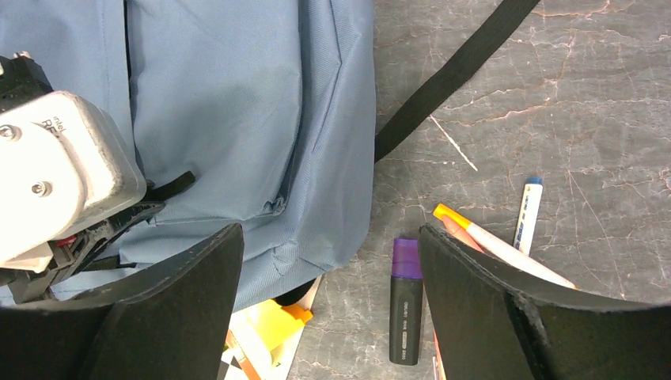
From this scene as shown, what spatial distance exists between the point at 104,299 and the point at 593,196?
34.0 cm

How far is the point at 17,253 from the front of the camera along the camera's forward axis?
12.6cm

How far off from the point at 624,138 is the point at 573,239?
3.72 inches

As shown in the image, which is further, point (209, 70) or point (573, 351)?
point (209, 70)

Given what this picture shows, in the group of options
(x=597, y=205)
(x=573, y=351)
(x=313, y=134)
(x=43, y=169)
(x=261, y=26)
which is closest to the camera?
(x=573, y=351)

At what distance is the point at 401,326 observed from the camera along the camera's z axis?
28.6 cm

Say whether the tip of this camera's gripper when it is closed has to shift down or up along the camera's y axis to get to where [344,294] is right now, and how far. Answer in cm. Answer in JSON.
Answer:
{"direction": "down", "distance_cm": 7.7}

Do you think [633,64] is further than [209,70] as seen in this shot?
Yes

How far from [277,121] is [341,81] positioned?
5.3 cm

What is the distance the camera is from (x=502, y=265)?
0.097 meters

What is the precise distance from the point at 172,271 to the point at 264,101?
7.10 inches

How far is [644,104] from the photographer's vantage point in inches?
11.15

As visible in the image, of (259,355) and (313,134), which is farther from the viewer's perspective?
(259,355)

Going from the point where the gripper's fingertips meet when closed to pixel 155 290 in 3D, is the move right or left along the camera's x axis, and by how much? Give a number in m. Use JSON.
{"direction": "left", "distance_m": 0.039}

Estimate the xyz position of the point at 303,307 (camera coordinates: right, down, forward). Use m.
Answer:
(-0.028, 0.106, 0.313)

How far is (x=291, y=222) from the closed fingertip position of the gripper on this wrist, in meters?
0.067

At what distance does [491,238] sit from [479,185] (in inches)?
1.92

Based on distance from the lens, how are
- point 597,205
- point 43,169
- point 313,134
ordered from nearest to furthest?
point 43,169, point 313,134, point 597,205

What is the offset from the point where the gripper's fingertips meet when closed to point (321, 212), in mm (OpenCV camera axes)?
(-6, -3, 67)

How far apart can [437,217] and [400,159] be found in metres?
0.061

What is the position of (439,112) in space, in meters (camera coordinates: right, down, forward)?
(0.096, -0.072, 0.311)

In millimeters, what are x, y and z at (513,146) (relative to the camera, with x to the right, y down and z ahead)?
(157, -40, 297)

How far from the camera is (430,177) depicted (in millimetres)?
307

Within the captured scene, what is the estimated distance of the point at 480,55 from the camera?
0.309 meters

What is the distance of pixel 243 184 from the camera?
0.249 m

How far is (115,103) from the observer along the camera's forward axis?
0.271 meters

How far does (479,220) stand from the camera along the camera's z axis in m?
0.296
